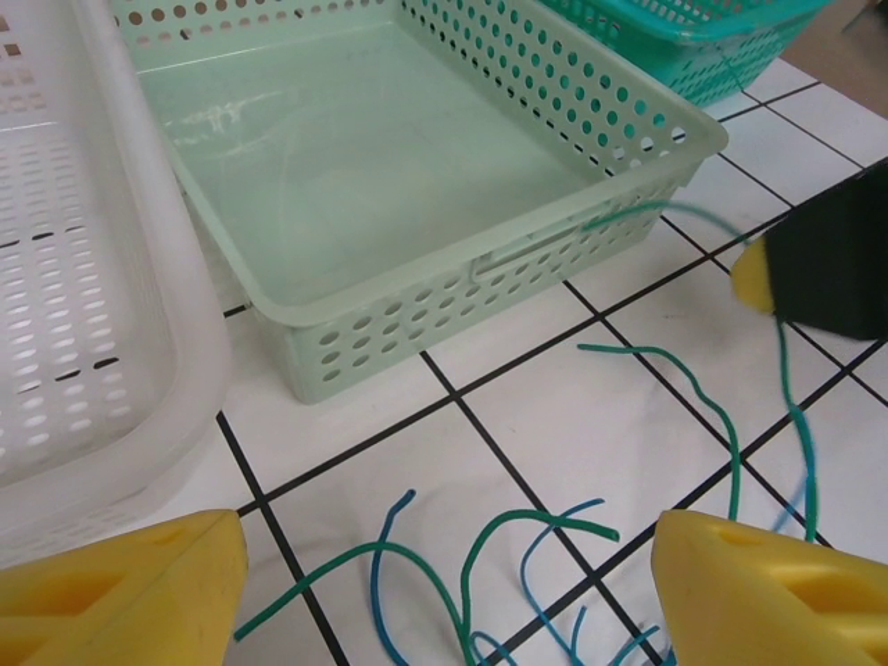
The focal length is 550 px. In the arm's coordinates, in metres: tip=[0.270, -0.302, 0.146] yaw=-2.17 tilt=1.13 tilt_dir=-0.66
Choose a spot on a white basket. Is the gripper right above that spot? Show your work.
White basket: pixel (115, 360)
Where the gripper would land: (398, 657)
Error right in the image ~ -0.139 m
Error up in the image ~ 0.119 m
Image right, in the arm's axes = (cos(yaw), sin(yaw)) = (cos(-2.17), sin(-2.17)) = (-0.564, -0.826)
Image up, in the arm's axes = (-sin(yaw), cos(yaw)) = (0.826, -0.564)
Move = error right * image right + error up * image up = -0.139 * (-0.564, -0.826) + 0.119 * (0.826, -0.564) = (0.177, 0.048) m
Target = tip + move = (0.270, -0.302) + (0.177, 0.048) = (0.447, -0.254) m
Length of the move = sqrt(0.177**2 + 0.048**2) = 0.183 m
Lined up (within 0.02 m)? 0.183 >= 0.02, so no
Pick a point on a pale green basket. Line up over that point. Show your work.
Pale green basket: pixel (396, 165)
Where the gripper would land: (398, 657)
Error right in the image ~ -0.016 m
Error up in the image ~ 0.284 m
Image right, in the arm's axes = (cos(yaw), sin(yaw)) = (cos(-2.17), sin(-2.17)) = (-0.564, -0.826)
Image up, in the arm's axes = (-sin(yaw), cos(yaw)) = (0.826, -0.564)
Move = error right * image right + error up * image up = -0.016 * (-0.564, -0.826) + 0.284 * (0.826, -0.564) = (0.244, -0.147) m
Target = tip + move = (0.270, -0.302) + (0.244, -0.147) = (0.514, -0.449) m
Length of the move = sqrt(0.244**2 + (-0.147)**2) = 0.285 m
Lined up already (within 0.02 m)? 0.285 >= 0.02, so no
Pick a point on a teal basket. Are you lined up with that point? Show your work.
Teal basket: pixel (708, 49)
Where the gripper would land: (398, 657)
Error right in the image ~ 0.166 m
Error up in the image ~ 0.310 m
Image right, in the arm's axes = (cos(yaw), sin(yaw)) = (cos(-2.17), sin(-2.17)) = (-0.564, -0.826)
Image up, in the arm's axes = (-sin(yaw), cos(yaw)) = (0.826, -0.564)
Move = error right * image right + error up * image up = 0.166 * (-0.564, -0.826) + 0.310 * (0.826, -0.564) = (0.162, -0.312) m
Target = tip + move = (0.270, -0.302) + (0.162, -0.312) = (0.432, -0.614) m
Length of the move = sqrt(0.162**2 + (-0.312)**2) = 0.352 m
Lined up (within 0.02 m)? 0.352 >= 0.02, so no
